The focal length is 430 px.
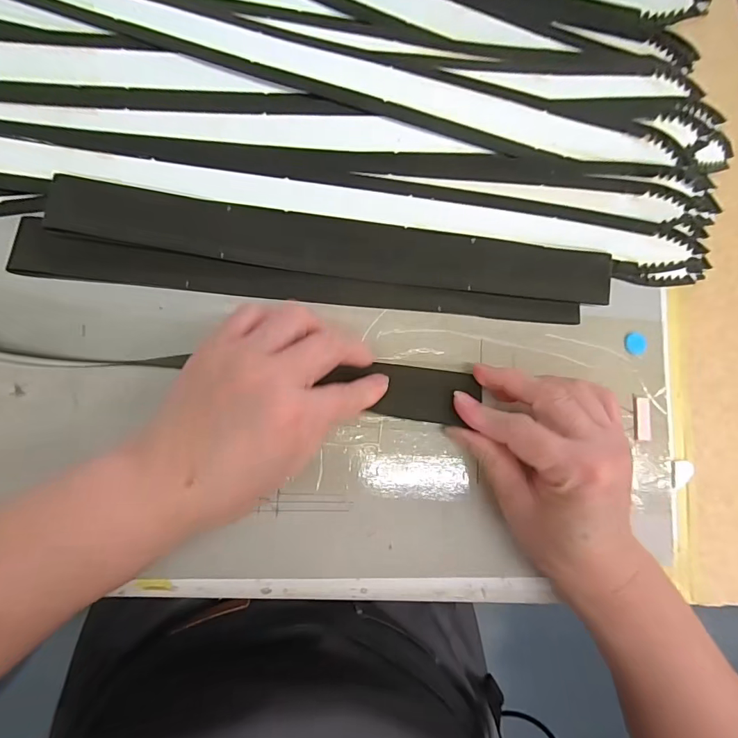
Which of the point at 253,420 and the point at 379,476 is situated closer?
the point at 253,420

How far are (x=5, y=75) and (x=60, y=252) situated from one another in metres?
0.097

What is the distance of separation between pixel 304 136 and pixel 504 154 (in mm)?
129

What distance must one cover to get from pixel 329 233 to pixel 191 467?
17.2cm

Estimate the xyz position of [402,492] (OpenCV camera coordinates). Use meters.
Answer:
(0.021, 0.078, 0.270)

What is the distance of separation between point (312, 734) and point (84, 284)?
0.964ft

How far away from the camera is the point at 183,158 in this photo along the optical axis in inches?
10.06

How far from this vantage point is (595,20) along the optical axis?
1.018 feet

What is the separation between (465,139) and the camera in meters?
0.275

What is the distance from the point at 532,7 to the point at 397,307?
0.233 metres

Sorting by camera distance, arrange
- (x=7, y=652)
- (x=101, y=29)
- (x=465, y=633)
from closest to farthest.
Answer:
1. (x=7, y=652)
2. (x=101, y=29)
3. (x=465, y=633)

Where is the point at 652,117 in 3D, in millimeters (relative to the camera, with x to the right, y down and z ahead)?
(183, -163, 282)

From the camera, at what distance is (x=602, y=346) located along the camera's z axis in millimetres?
304

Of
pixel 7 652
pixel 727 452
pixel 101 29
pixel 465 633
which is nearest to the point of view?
pixel 7 652

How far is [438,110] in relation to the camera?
0.874ft

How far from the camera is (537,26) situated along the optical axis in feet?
1.018

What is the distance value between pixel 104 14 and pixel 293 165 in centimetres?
13.0

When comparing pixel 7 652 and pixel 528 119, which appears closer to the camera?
pixel 7 652

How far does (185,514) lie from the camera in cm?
20.2

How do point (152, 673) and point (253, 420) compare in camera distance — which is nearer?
point (253, 420)

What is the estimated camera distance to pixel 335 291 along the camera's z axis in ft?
0.923

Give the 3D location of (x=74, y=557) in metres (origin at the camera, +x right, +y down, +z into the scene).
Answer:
(-0.122, 0.078, 0.174)

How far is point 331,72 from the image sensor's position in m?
0.257
